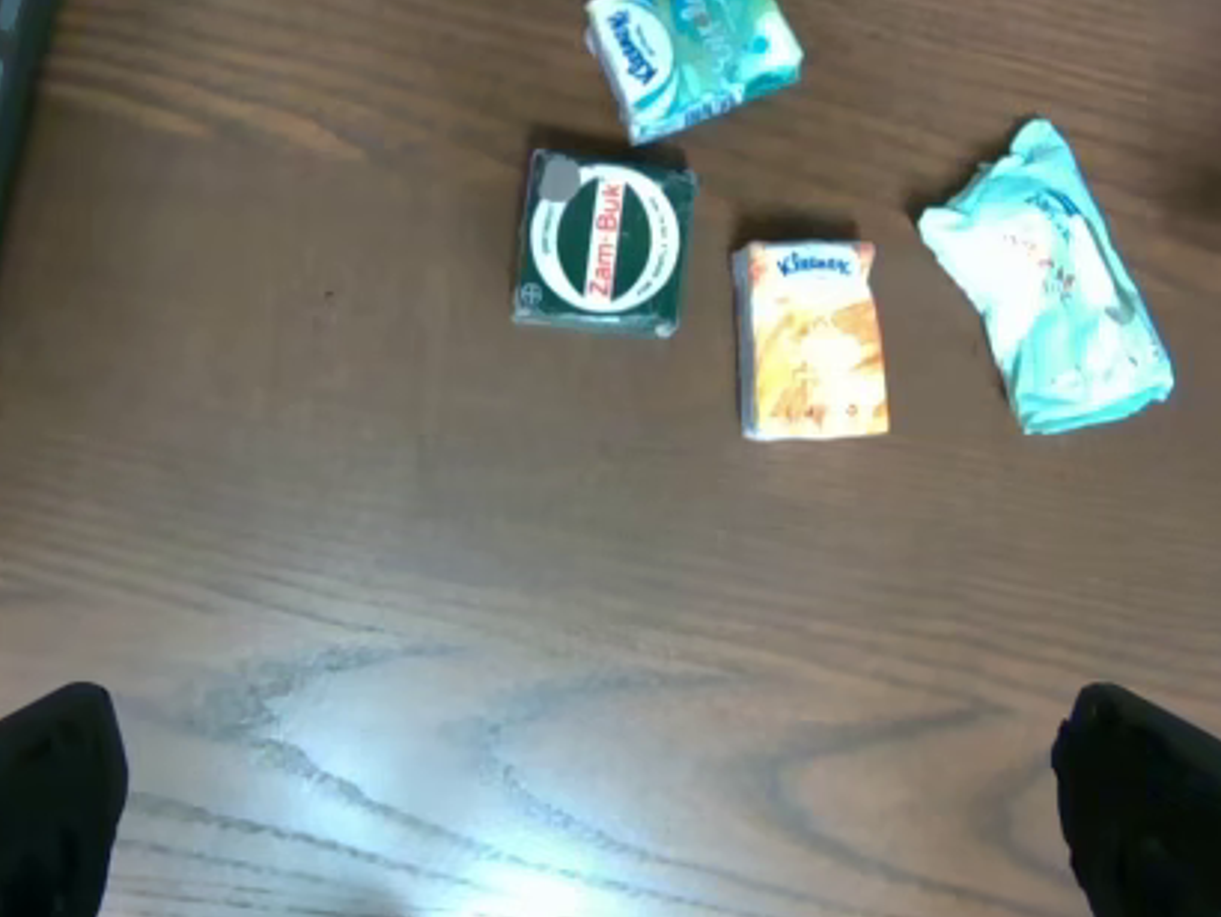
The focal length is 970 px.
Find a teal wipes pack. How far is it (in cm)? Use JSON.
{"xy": [1014, 236], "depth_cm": 37.2}
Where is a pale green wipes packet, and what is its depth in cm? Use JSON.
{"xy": [689, 40], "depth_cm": 35.7}
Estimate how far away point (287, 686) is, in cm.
36.3
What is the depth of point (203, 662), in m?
0.361
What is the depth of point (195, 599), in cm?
36.2
